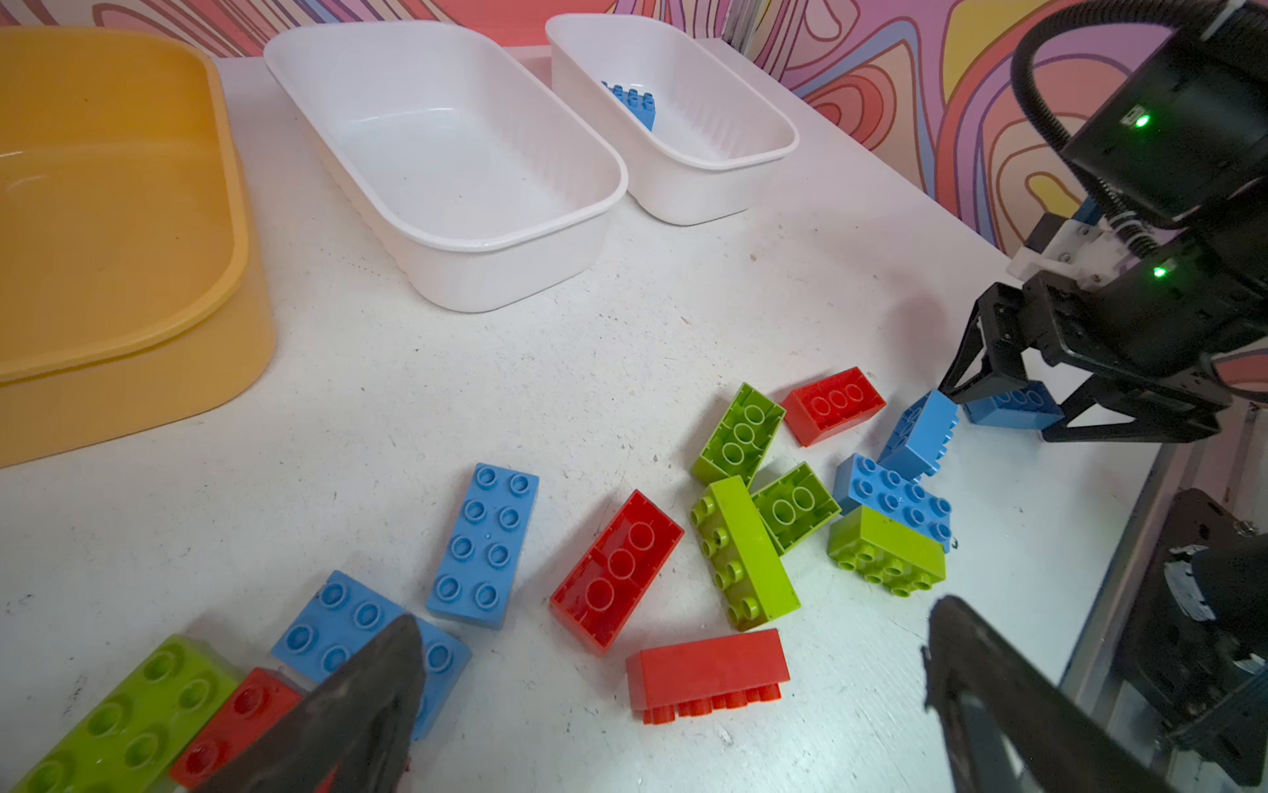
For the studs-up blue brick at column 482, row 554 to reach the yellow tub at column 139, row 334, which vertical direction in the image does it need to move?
up

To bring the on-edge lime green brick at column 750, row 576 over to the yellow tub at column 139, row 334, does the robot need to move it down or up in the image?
up

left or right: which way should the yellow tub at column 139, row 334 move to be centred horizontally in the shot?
right

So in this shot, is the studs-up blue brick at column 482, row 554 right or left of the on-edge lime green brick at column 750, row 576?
left

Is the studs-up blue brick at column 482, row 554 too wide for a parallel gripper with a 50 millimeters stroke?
Nope

